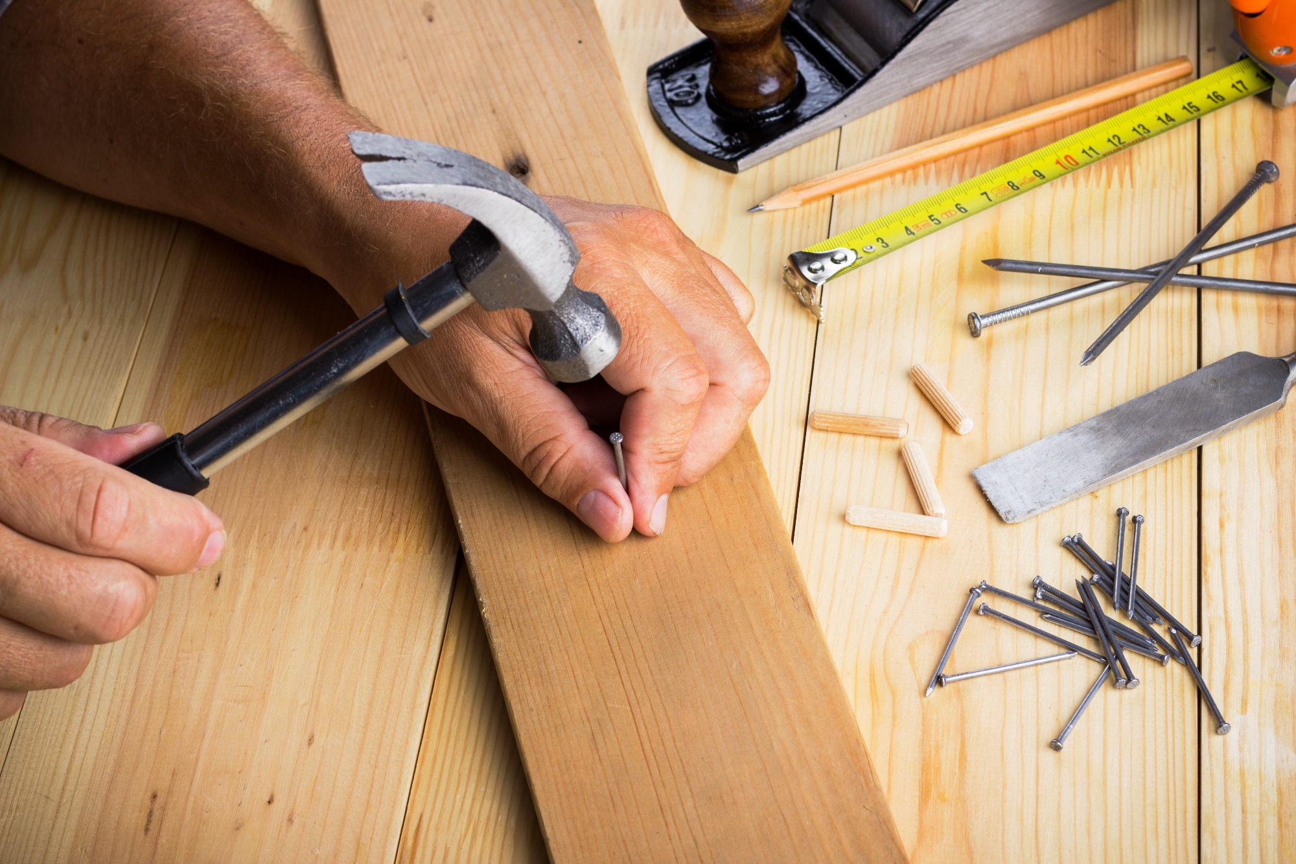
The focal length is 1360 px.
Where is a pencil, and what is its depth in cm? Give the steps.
Position in the image: (977, 135)
Endpoints: (752, 209), (1191, 65)
Span in the image = sqrt((1191 - 752)**2 + (209 - 65)**2) = 462 px
Real span ~ 16.5 cm
Distance = focal length * real span / span in the image = 1360 * 16.5 / 462 = 48.6 cm
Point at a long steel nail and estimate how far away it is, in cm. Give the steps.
Position in the image: (1180, 261)
Endpoints: (1082, 365), (1274, 165)
Span in the image = sqrt((1274 - 1082)**2 + (365 - 165)**2) = 277 px
Real span ~ 9.1 cm
Distance = focal length * real span / span in the image = 1360 * 9.1 / 277 = 44.7 cm
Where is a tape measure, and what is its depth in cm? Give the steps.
Position in the image: (1016, 179)
Endpoints: (783, 280), (1261, 70)
Span in the image = sqrt((1261 - 783)**2 + (280 - 70)**2) = 522 px
Real span ~ 18.2 cm
Distance = focal length * real span / span in the image = 1360 * 18.2 / 522 = 47.4 cm
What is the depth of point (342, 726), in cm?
38.3
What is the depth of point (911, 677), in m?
0.39
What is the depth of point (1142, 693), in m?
0.39
